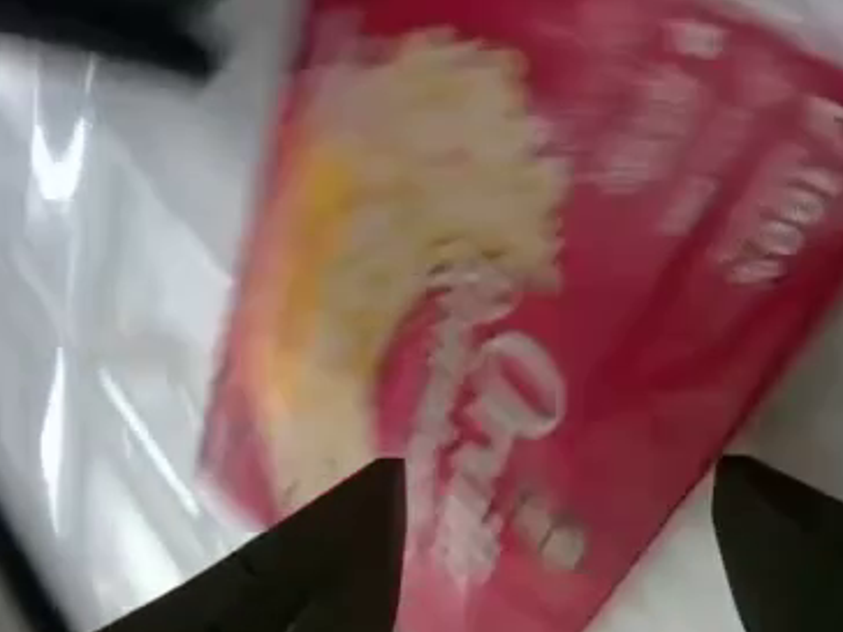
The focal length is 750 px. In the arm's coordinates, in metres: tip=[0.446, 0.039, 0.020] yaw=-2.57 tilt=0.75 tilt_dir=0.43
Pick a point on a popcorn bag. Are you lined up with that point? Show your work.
Popcorn bag: pixel (524, 336)
Spot straight below the gripper: (608, 478)
Offset right in the picture ~ -0.014 m
Offset up in the picture ~ 0.021 m
Picture right, in the arm's axes = (cos(yaw), sin(yaw)) = (cos(-2.57), sin(-2.57)) = (-0.841, -0.541)
Picture up, in the arm's axes = (-sin(yaw), cos(yaw)) = (0.541, -0.841)
Move = offset right * picture right + offset up * picture up = -0.014 * (-0.841, -0.541) + 0.021 * (0.541, -0.841) = (0.023, -0.010) m
New position = tip + move = (0.446, 0.039) + (0.023, -0.010) = (0.469, 0.029) m
Distance to move = sqrt(0.023**2 + (-0.010)**2) = 0.025 m
Lined up (within 0.02 m)? 0.025 >= 0.02, so no
